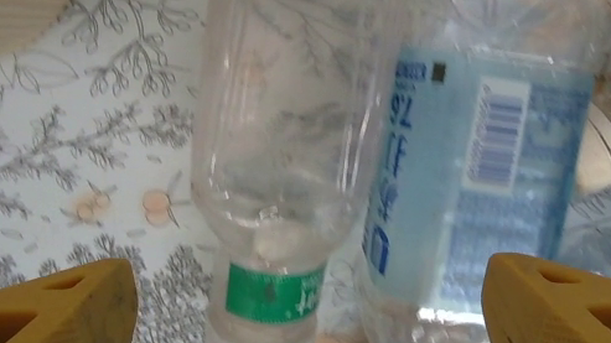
Prompt: Hey, how wide's the blue label at column 474, row 185? (in m) Digits only.
Response: 0.056

Prompt: Give me the depth of the blue label at column 474, row 185. (in m) Digits only.
Response: 0.142

